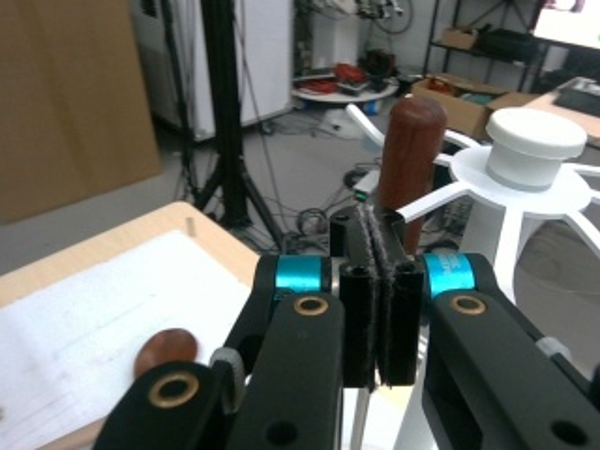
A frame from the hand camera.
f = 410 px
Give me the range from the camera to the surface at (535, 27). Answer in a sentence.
Along the camera's viewing axis, the surface at (535, 27) is 148.8 centimetres out.
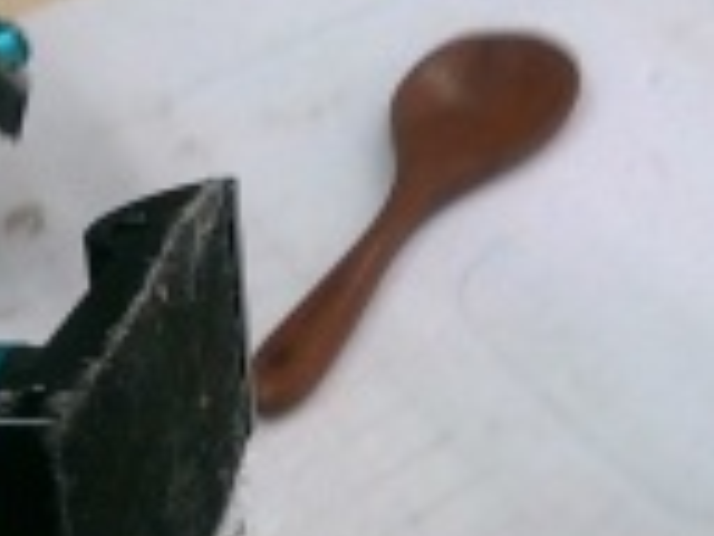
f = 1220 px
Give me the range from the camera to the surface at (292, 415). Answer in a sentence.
Along the camera's viewing axis, the surface at (292, 415) is 39.5 centimetres out.
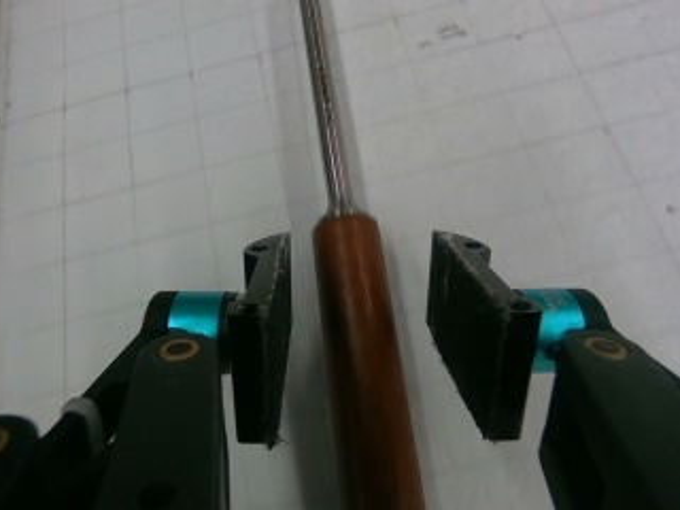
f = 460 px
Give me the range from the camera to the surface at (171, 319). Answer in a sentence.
Along the camera's viewing axis, the surface at (171, 319) is 7.8 centimetres out.
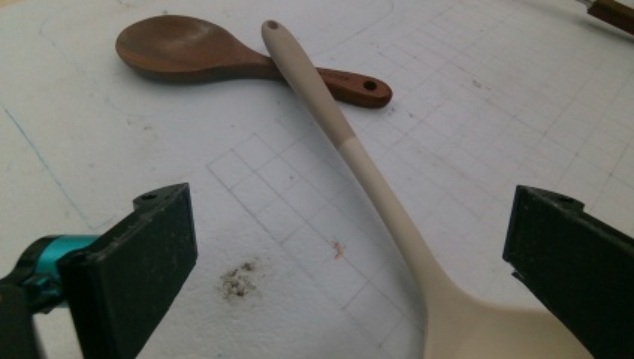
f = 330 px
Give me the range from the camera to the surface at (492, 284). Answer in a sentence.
Along the camera's viewing axis, the surface at (492, 284) is 17.5 centimetres out.
